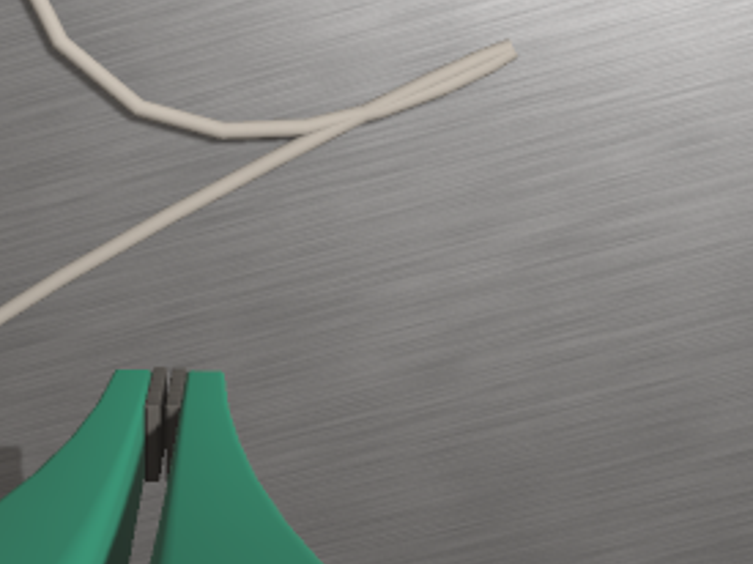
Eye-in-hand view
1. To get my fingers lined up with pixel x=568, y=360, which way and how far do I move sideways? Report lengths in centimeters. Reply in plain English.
The lateral move that lines the hand up with pixel x=568, y=360 is 8.2 cm right.
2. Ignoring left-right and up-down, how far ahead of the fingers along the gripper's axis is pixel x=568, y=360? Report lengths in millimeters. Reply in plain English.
Projected onto the approach axis, the distance from the fingertips to pixel x=568, y=360 comes to 76 mm.
